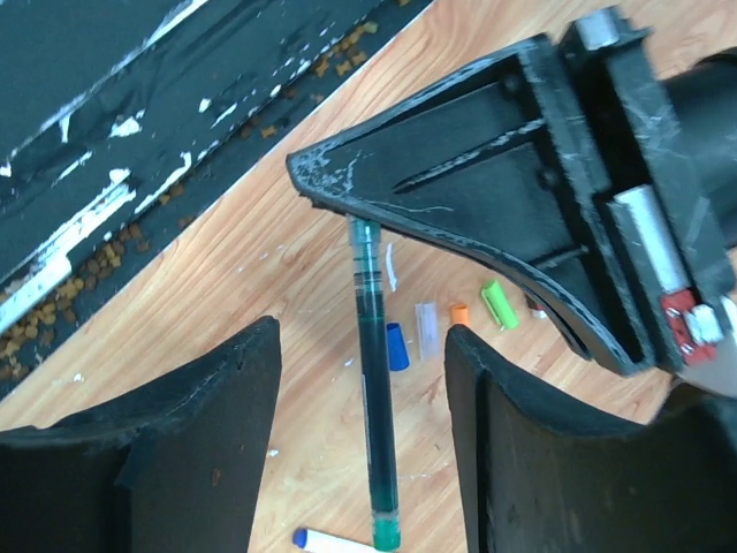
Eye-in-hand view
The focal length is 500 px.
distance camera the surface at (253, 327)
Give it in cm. 13.7 cm
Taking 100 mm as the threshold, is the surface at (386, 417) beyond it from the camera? yes
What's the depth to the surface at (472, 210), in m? 0.151 m
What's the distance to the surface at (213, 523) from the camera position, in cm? 9.3 cm
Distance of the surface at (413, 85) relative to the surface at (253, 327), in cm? 24.4 cm
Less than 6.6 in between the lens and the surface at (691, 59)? no
